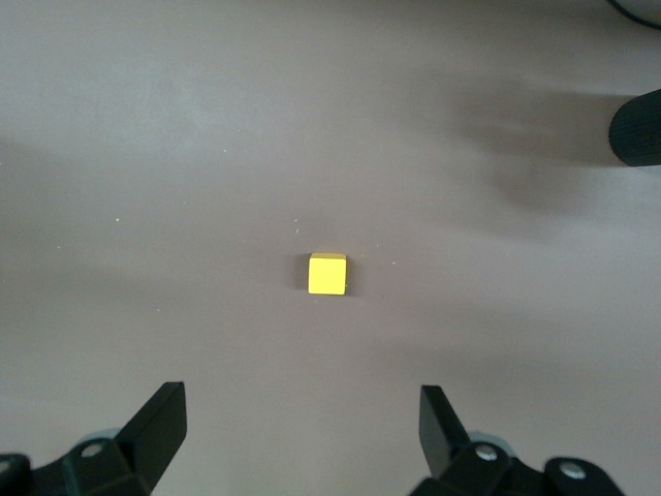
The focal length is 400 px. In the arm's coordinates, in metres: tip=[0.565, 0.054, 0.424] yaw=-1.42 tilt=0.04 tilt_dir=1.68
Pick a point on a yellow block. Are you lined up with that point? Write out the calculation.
Yellow block: at (326, 279)
Spot straight below the gripper: (332, 262)
Offset right in the picture: about -0.009 m
Offset up in the picture: about -0.023 m
Picture right, in the arm's axes = (cos(yaw), sin(yaw)) = (cos(-1.42), sin(-1.42)) = (0.150, -0.989)
Picture up, in the arm's axes = (-sin(yaw), cos(yaw)) = (0.989, 0.150)
Move = offset right * picture right + offset up * picture up = -0.009 * (0.150, -0.989) + (-0.023) * (0.989, 0.150) = (-0.024, 0.005) m
New position = tip + move = (0.565, 0.054) + (-0.024, 0.005) = (0.541, 0.059) m
Distance to move = sqrt((-0.024)^2 + 0.005^2) = 0.025 m
Lined up (within 0.02 m)? 0.025 >= 0.02, so no
